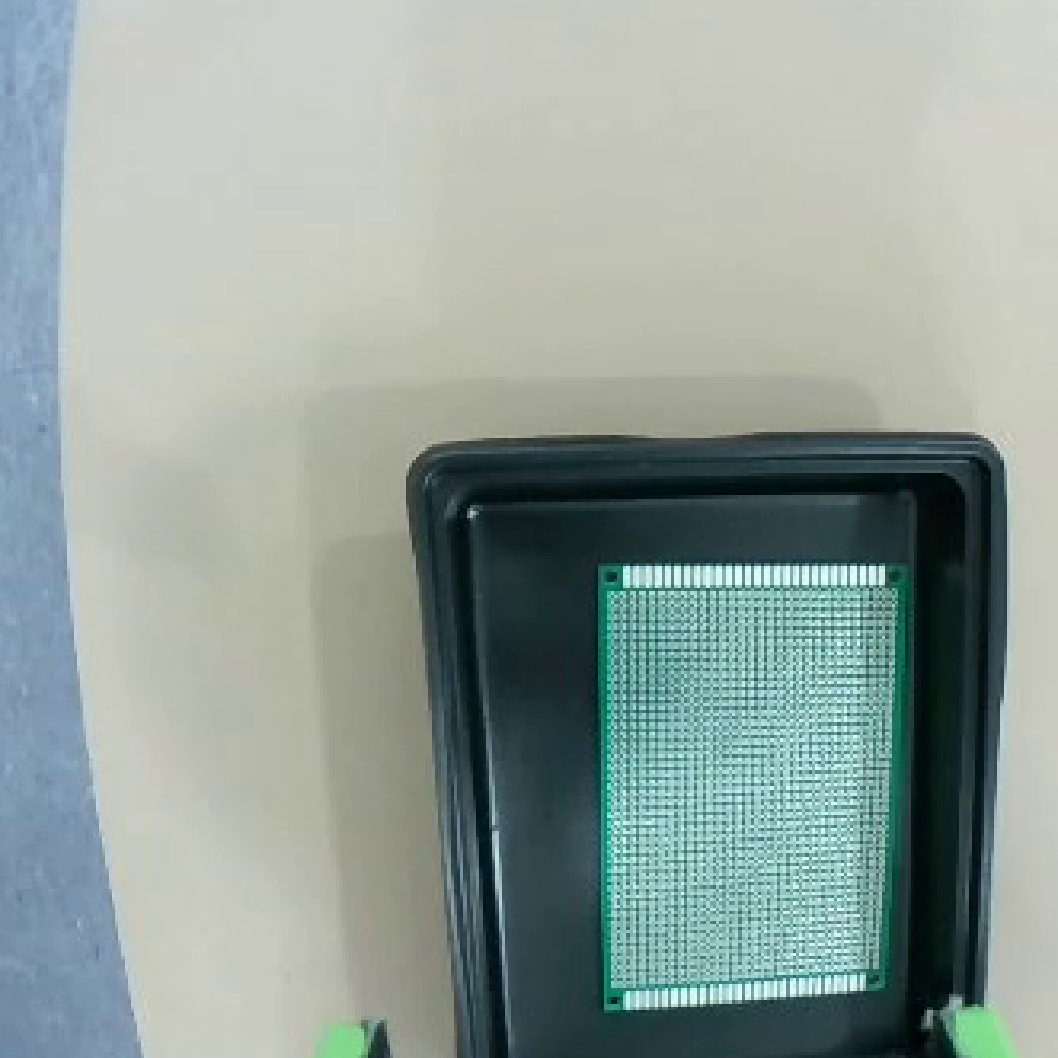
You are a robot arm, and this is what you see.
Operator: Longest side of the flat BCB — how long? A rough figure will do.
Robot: About 12 cm.
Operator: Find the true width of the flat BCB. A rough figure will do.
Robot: About 8 cm.
